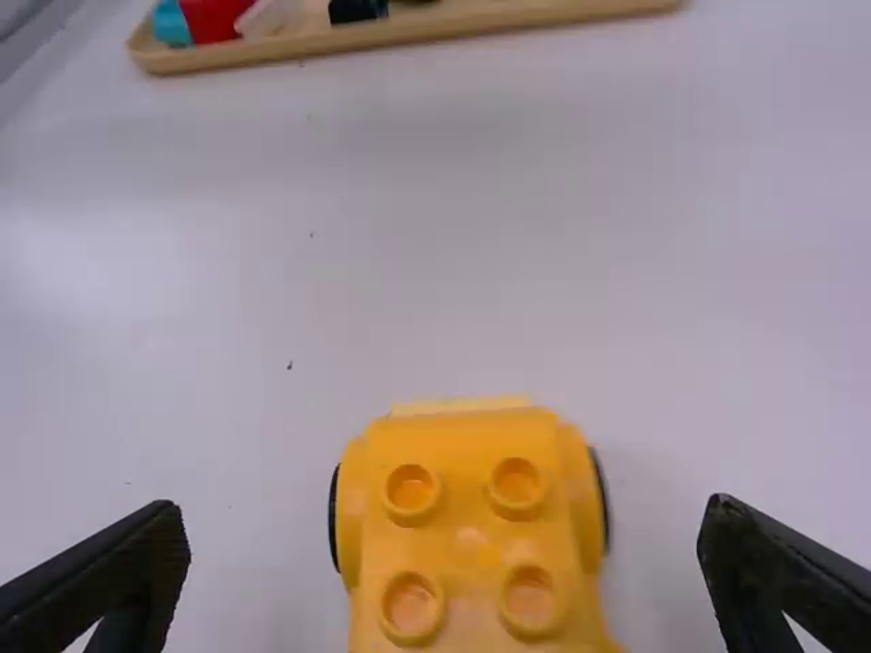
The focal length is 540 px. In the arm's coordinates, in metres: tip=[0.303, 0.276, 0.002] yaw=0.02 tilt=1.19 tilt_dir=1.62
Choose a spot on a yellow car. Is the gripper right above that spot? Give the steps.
Yellow car: pixel (470, 553)
Going straight down, the gripper lands at: (441, 528)
Offset right in the picture ≈ 0.006 m
Offset up in the picture ≈ -0.009 m
Picture right, in the arm's axes = (cos(yaw), sin(yaw)) = (cos(0.02), sin(0.02)) = (1.000, 0.020)
Picture up, in the arm's axes = (-sin(yaw), cos(yaw)) = (-0.020, 1.000)
Move = offset right * picture right + offset up * picture up = 0.006 * (1.000, 0.020) + (-0.009) * (-0.020, 1.000) = (0.006, -0.009) m
Target = tip + move = (0.303, 0.276) + (0.006, -0.009) = (0.309, 0.267) m
Distance to move = sqrt(0.006^2 + (-0.009)^2) = 0.011 m
Lined up (within 0.02 m)? 0.011 < 0.02, so yes
